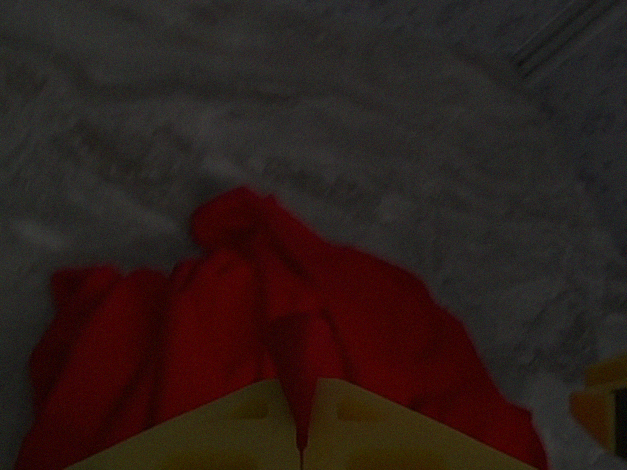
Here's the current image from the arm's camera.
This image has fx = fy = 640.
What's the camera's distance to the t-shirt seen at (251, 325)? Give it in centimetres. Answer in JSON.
{"value_cm": 39.2}

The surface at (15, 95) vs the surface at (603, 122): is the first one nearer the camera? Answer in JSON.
{"value": true}

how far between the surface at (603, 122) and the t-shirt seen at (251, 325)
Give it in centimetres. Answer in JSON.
{"value_cm": 67.3}

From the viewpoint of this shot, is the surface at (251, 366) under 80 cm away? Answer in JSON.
{"value": true}

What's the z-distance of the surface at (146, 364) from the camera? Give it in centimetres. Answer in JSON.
{"value_cm": 34.5}

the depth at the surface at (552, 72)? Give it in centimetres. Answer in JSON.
{"value_cm": 92.2}

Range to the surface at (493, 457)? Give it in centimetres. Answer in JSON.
{"value_cm": 7.2}

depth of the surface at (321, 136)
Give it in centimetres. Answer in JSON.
{"value_cm": 58.0}

